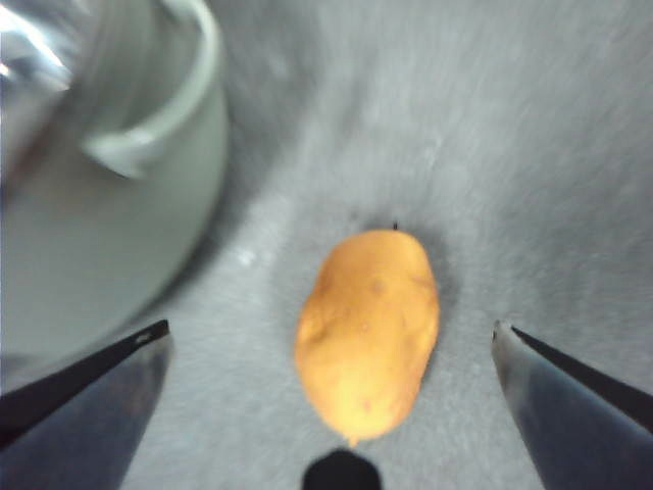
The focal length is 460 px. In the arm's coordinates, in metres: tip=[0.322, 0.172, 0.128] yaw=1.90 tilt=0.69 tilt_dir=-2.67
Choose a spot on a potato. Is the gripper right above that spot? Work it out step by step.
Potato: pixel (368, 321)
Where the gripper would land: (349, 349)
Error right in the image ≈ 0.008 m
Error up in the image ≈ 0.012 m
Image right, in the arm's axes = (cos(yaw), sin(yaw)) = (cos(1.90), sin(1.90)) = (-0.323, 0.946)
Image up, in the arm's axes = (-sin(yaw), cos(yaw)) = (-0.946, -0.323)
Move = error right × image right + error up × image up = 0.008 × (-0.323, 0.946) + 0.012 × (-0.946, -0.323) = (-0.014, 0.004) m
Goal = tip + move = (0.322, 0.172) + (-0.014, 0.004) = (0.308, 0.176) m
Length of the move = √((-0.014)² + 0.004²) = 0.015 m
Lined up (within 0.02 m)? 0.015 < 0.02, so yes
